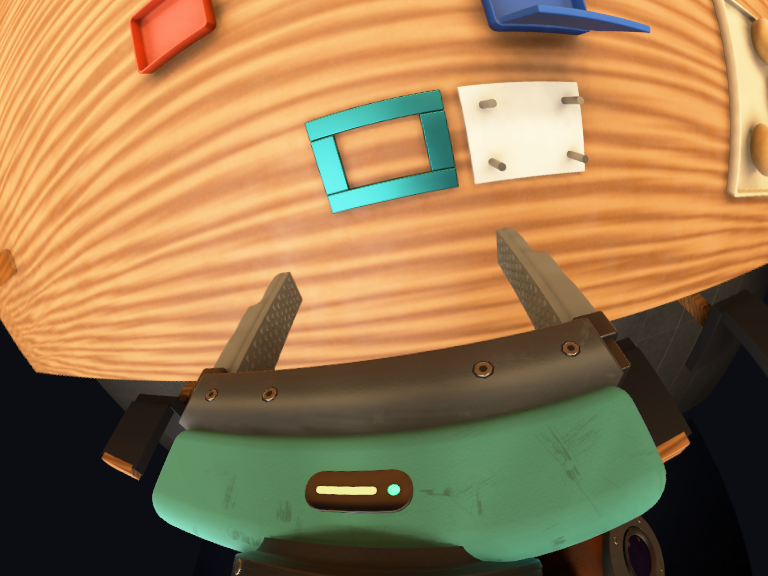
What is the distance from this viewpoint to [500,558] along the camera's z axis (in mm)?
28

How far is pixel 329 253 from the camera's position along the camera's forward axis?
39.3 centimetres

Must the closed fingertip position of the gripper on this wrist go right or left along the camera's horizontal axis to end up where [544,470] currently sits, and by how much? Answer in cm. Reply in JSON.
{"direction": "right", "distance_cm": 2.1}

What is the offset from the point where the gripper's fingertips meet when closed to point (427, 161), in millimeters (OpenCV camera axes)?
(47, -138, 169)

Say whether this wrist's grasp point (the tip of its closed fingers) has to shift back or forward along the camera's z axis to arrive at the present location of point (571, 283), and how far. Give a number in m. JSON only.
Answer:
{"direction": "back", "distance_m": 0.063}

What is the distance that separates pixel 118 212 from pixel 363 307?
1.575 feet

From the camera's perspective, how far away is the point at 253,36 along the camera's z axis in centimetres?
23.4

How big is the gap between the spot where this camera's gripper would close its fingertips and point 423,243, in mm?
237

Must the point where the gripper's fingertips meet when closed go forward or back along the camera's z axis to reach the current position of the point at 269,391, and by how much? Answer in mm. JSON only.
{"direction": "back", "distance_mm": 87}

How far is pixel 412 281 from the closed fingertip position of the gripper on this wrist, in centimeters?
26.2

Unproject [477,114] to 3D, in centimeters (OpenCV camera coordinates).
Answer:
(10.6, -19.7, 27.9)

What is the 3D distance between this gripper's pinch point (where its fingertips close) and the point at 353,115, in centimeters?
23.1

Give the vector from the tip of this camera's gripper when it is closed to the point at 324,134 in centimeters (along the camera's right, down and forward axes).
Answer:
(-7.3, -16.5, 14.8)

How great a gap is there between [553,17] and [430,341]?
463 millimetres

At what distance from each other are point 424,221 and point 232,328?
1.253ft

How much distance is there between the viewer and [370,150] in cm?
31.7

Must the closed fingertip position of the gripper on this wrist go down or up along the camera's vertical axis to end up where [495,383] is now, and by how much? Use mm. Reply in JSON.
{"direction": "down", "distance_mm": 31}

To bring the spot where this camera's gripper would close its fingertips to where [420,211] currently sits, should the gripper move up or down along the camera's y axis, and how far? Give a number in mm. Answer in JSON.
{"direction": "up", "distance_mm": 84}

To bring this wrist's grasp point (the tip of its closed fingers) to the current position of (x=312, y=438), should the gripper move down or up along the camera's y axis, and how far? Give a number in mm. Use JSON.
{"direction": "down", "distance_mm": 42}

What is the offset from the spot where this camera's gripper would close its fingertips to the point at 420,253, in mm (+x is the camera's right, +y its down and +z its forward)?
(44, -35, 235)
